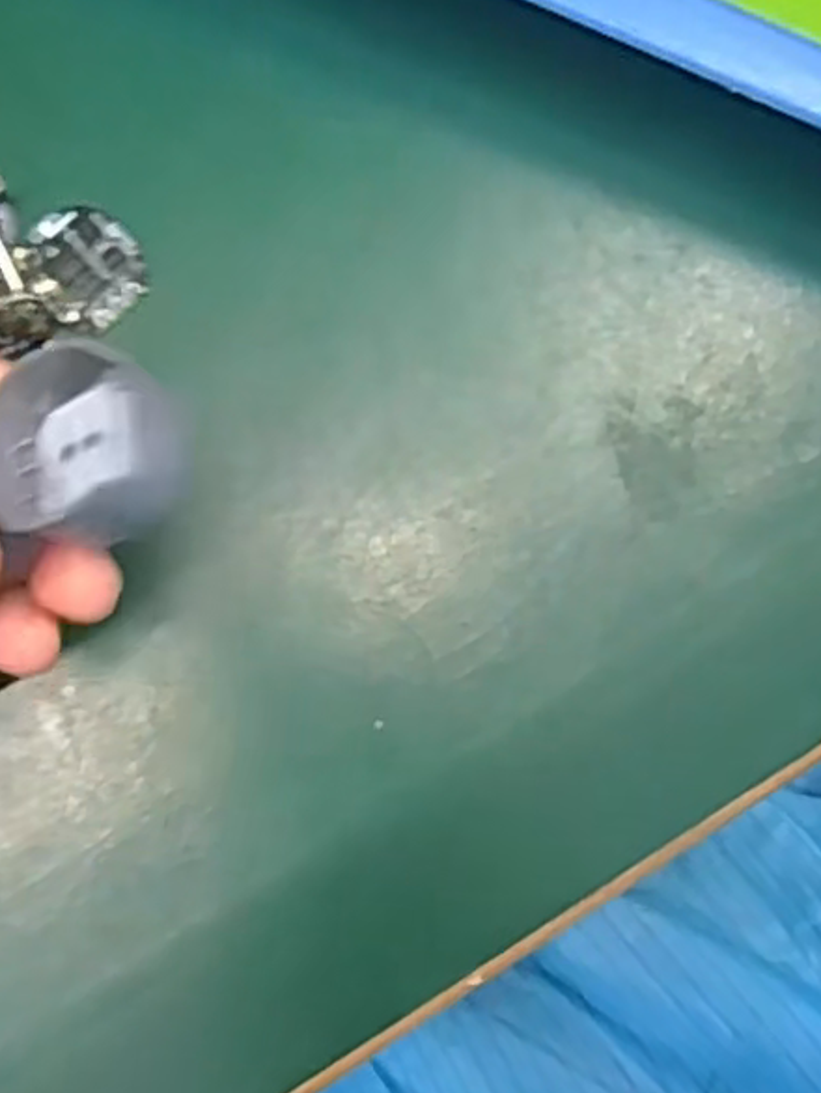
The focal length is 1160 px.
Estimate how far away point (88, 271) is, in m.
0.232
